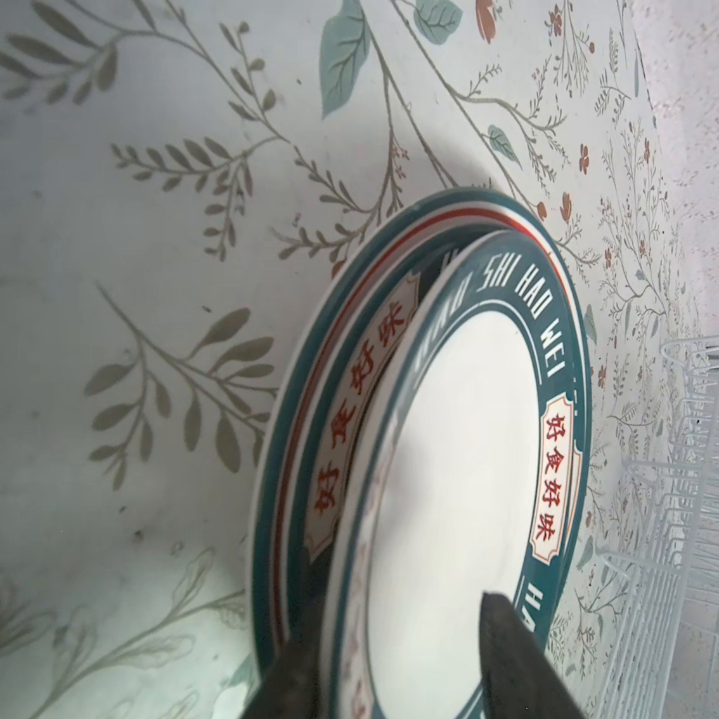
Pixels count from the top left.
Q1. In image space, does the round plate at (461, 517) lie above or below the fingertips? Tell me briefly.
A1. The round plate at (461, 517) appears above the fingertips in the image.

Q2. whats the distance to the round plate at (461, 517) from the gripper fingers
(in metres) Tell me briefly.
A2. Looks like 0.074 metres.

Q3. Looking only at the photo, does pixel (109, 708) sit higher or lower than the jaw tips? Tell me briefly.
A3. Pixel (109, 708) is lower in the photo.

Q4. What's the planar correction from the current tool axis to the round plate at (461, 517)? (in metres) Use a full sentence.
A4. It's 0.021 metres to the right and 0.032 metres down in the gripper's frame.

